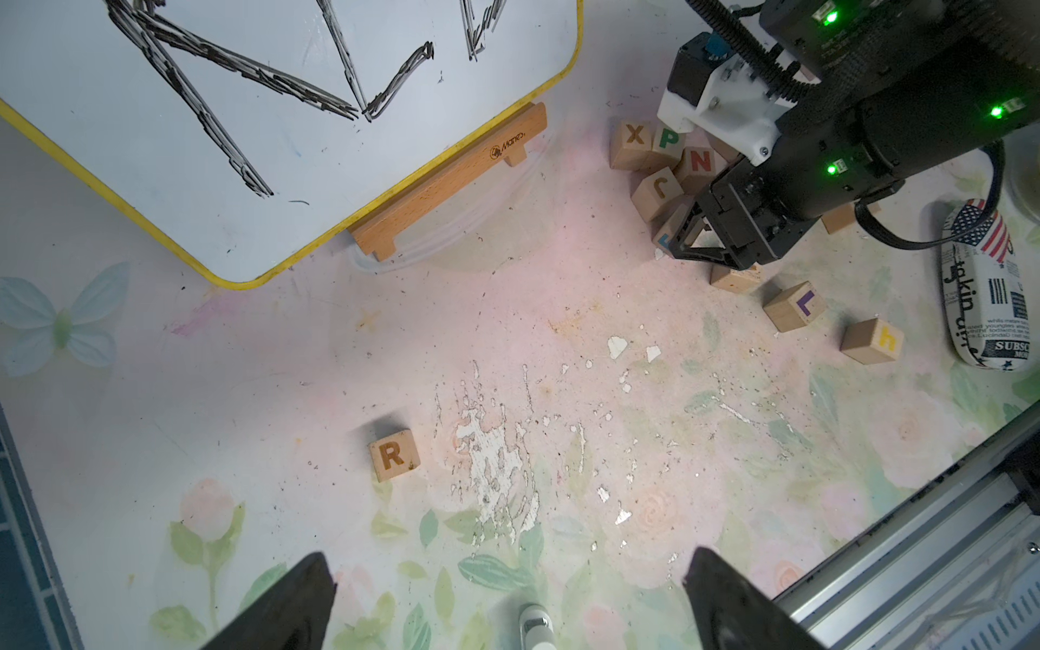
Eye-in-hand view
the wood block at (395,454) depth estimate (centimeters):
28.6
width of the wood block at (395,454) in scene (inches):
1.3
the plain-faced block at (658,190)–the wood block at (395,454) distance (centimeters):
31.7
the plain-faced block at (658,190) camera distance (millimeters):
337
